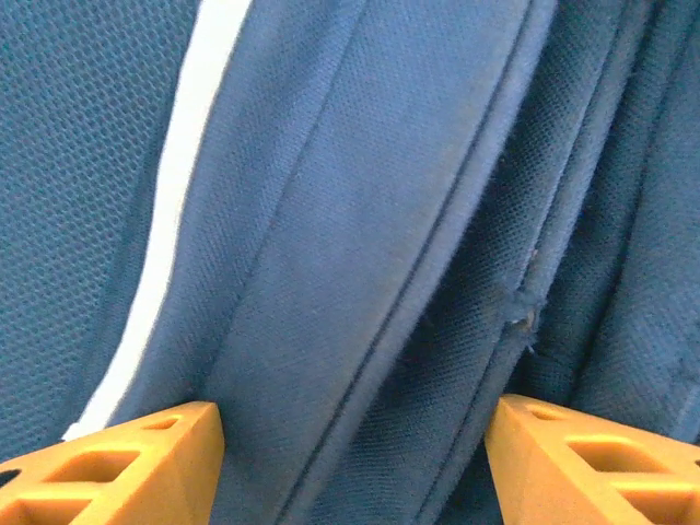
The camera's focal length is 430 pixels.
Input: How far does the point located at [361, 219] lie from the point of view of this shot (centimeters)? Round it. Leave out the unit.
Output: 8
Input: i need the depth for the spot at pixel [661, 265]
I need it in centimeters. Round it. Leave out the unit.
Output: 7
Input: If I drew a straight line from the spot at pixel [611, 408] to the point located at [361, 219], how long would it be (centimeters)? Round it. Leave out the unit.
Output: 6
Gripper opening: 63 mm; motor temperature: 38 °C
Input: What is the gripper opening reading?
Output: 63 mm
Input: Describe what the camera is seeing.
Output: A close-up of dark blue fabric with seams, folds and a white stripe, with two orange-yellow gripper fingers at the bottom corners.
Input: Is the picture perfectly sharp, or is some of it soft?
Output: Some of it is soft, especially toward the edges, though the weave of the fabric can be seen in places.
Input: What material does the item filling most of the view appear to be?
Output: It appears to be woven or mesh cloth.
